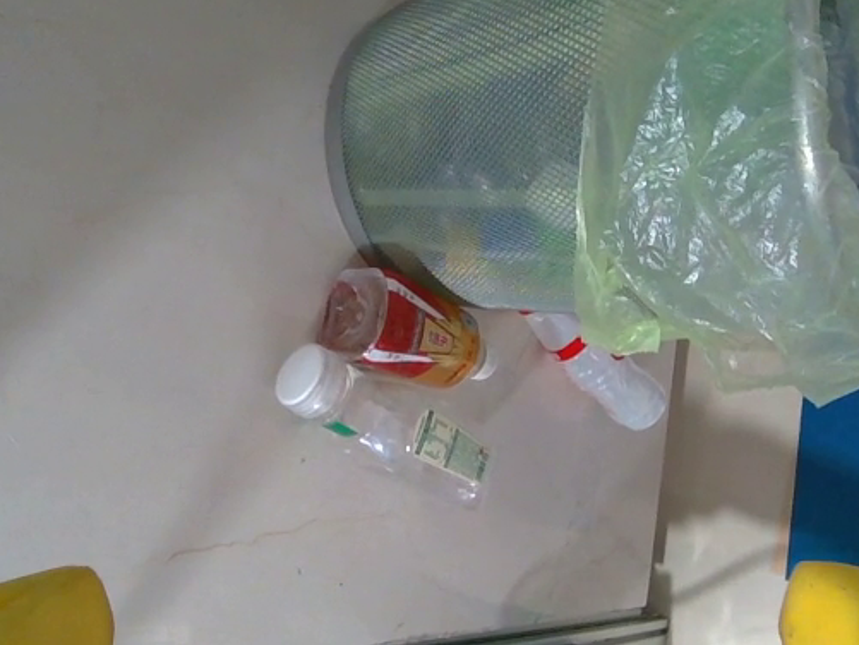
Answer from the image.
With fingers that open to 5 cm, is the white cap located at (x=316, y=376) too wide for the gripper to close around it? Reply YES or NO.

NO

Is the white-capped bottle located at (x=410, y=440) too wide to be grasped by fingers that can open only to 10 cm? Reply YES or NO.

NO

